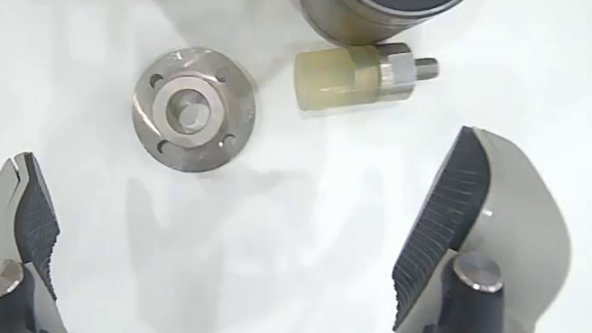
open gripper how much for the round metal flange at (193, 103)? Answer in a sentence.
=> The round metal flange at (193, 103) is roughly 2.3 inches across.
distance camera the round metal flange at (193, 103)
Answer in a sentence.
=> Seen from the camera, the round metal flange at (193, 103) lies at a depth of 8.2 inches.
